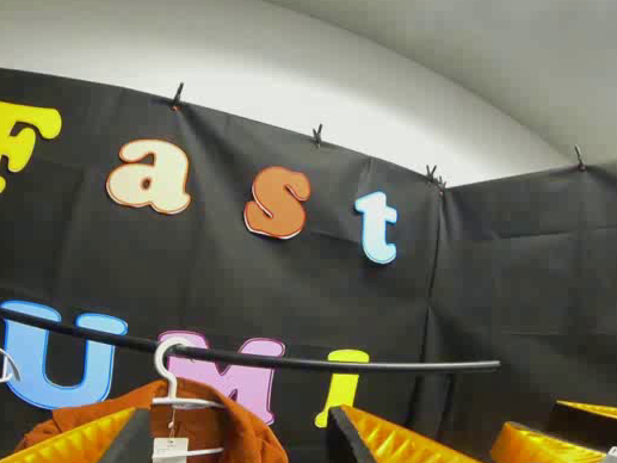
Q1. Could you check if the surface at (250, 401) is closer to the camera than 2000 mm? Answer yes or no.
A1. yes

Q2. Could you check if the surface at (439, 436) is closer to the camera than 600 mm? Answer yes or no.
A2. no

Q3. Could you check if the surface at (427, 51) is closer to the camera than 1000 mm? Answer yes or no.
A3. no

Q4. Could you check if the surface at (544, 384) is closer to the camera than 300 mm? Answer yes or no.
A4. no

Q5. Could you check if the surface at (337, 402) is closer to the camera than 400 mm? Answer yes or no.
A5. no

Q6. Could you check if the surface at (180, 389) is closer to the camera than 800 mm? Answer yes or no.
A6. yes

